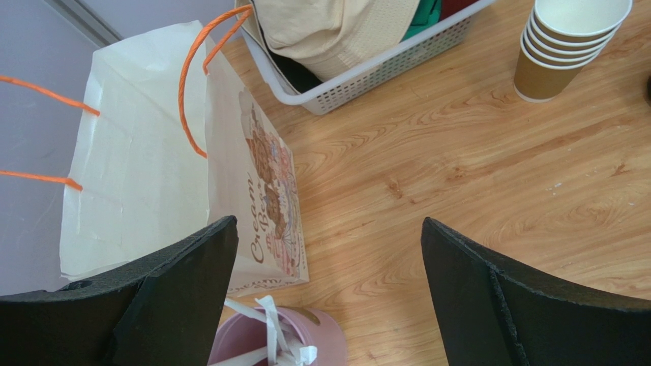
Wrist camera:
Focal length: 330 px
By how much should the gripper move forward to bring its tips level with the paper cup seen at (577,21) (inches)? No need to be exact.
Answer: 11 inches ahead.
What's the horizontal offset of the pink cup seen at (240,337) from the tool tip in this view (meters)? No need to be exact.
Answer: Should be 0.09 meters to the left.
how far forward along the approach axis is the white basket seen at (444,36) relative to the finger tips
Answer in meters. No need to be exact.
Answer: About 0.39 meters along the axis.
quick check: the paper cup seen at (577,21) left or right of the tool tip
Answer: Right!
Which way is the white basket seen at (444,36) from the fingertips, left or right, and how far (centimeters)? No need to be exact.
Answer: From here, 16 centimeters to the right.
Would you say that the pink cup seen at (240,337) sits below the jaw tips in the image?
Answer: Yes.
